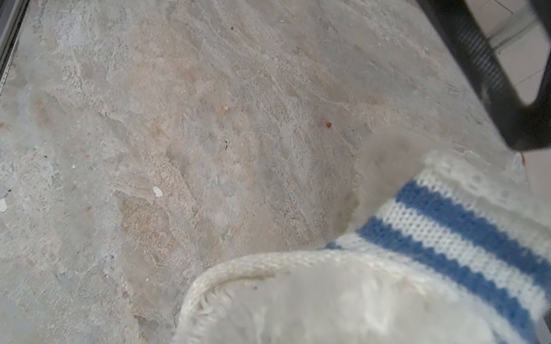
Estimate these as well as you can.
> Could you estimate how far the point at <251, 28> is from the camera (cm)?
Around 45.1 cm
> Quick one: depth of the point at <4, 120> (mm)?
Around 267 mm
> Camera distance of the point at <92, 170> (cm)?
Around 28.8 cm
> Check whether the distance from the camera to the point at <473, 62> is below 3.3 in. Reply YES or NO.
NO
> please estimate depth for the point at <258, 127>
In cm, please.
Around 39.7 cm
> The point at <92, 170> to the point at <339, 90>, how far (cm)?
Around 31.3 cm
